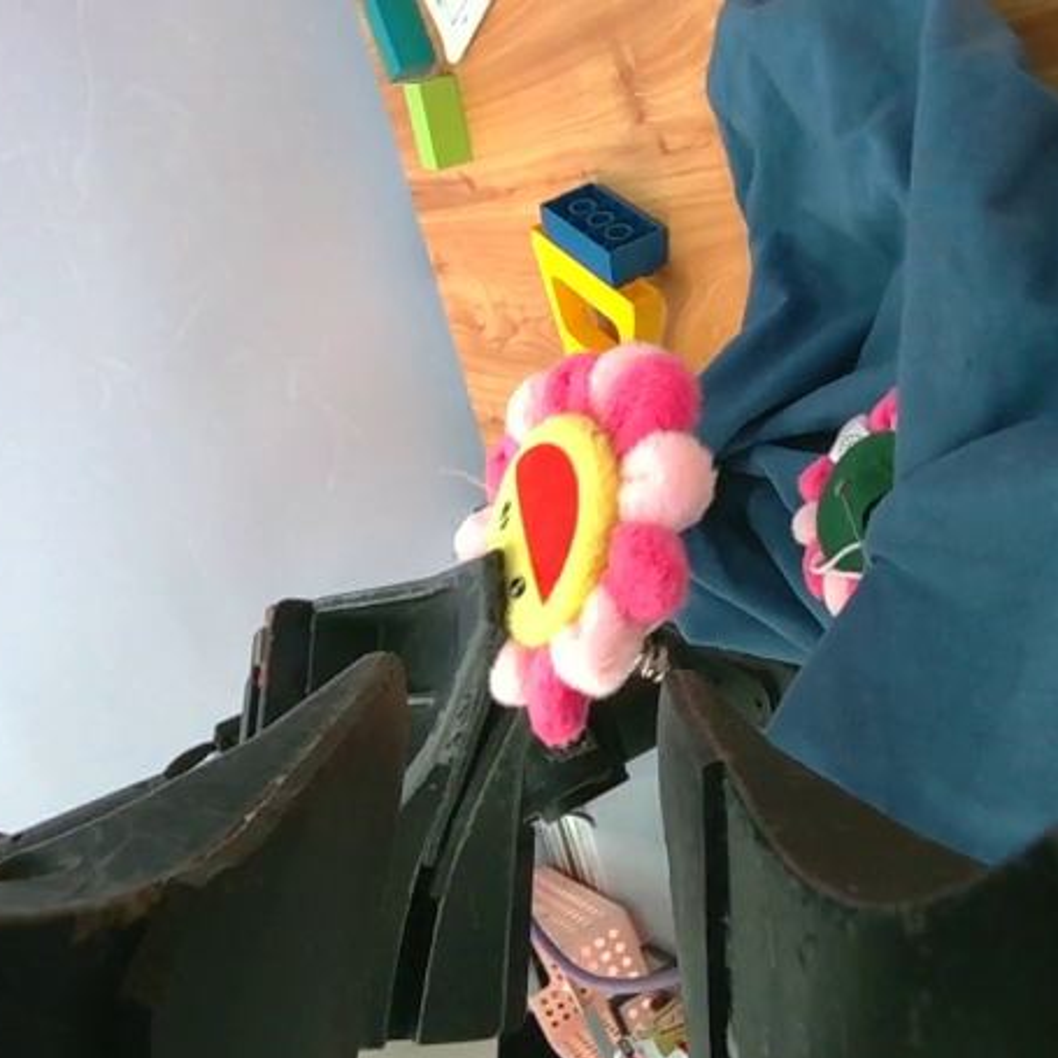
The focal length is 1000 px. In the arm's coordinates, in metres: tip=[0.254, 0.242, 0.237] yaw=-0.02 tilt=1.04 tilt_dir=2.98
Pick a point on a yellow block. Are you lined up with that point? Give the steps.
Yellow block: at (631, 303)
Going straight down, the gripper lands at: (596, 641)
Offset right in the picture ~ -0.258 m (measured in the arm's xy plane; from this camera angle, the point appears right of the landing spot)
Offset up in the picture ~ -0.116 m (measured in the arm's xy plane; from this camera angle, the point appears above the landing spot)
Picture right, in the arm's axes = (cos(yaw), sin(yaw)) = (cos(-0.02), sin(-0.02)) = (1.000, -0.020)
Picture up, in the arm's axes = (-sin(yaw), cos(yaw)) = (0.020, 1.000)
Move = offset right * picture right + offset up * picture up = -0.258 * (1.000, -0.020) + (-0.116) * (0.020, 1.000) = (-0.260, -0.111) m
Goal = tip + move = (0.254, 0.242) + (-0.260, -0.111) = (-0.006, 0.131) m
Length of the move = sqrt((-0.260)**2 + (-0.111)**2) = 0.283 m
Lined up (within 0.02 m)? 0.283 >= 0.02, so no
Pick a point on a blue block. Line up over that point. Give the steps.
Blue block: at (603, 231)
Going straight down, the gripper lands at: (596, 641)
Offset right in the picture ~ -0.293 m
Offset up in the picture ~ -0.097 m (measured in the arm's xy plane; from this camera angle, the point appears above the landing spot)
Picture right, in the arm's axes = (cos(yaw), sin(yaw)) = (cos(-0.02), sin(-0.02)) = (1.000, -0.020)
Picture up, in the arm's axes = (-sin(yaw), cos(yaw)) = (0.020, 1.000)
Move = offset right * picture right + offset up * picture up = -0.293 * (1.000, -0.020) + (-0.097) * (0.020, 1.000) = (-0.295, -0.091) m
Goal = tip + move = (0.254, 0.242) + (-0.295, -0.091) = (-0.041, 0.151) m
Length of the move = sqrt((-0.295)**2 + (-0.091)**2) = 0.309 m
Lined up before the move (within 0.02 m)? 0.309 >= 0.02, so no
